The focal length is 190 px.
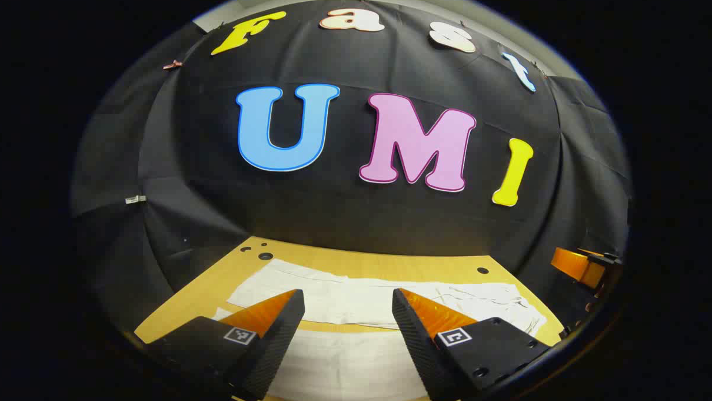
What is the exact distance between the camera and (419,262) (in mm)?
641

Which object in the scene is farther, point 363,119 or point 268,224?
point 268,224

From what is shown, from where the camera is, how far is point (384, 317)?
35.3cm

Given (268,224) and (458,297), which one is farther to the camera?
(268,224)

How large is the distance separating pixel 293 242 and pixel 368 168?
418 mm

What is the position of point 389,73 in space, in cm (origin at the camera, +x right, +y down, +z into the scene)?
(10.1, -42.1, 42.4)

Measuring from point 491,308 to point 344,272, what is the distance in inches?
18.85

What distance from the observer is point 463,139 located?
1.641ft

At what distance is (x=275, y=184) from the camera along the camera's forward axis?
1.932 feet

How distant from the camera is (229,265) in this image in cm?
46.9

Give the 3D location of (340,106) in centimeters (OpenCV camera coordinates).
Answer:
(-4.3, -31.0, 48.1)

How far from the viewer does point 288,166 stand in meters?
0.550

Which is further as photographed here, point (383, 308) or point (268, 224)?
point (268, 224)

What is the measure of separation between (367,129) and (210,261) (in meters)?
0.854

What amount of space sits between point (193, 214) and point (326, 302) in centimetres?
67.8

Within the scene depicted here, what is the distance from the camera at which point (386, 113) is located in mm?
483

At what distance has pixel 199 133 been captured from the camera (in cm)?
48.3

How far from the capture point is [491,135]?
481mm

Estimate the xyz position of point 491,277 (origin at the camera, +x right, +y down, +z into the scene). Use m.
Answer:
(0.522, 0.321, 0.523)

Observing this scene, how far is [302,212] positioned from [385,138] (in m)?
0.386
